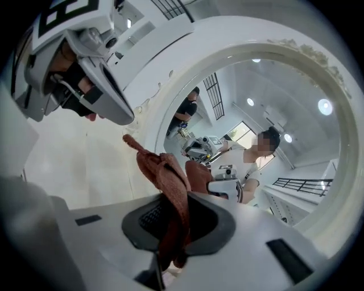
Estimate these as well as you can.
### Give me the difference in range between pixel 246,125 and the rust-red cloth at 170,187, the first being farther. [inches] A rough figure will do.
211

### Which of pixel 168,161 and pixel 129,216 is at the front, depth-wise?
pixel 129,216

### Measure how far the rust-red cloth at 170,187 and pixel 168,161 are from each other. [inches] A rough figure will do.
1

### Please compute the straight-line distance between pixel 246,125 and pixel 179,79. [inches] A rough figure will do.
287

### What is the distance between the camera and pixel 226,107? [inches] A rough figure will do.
220

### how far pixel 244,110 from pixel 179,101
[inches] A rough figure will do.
285

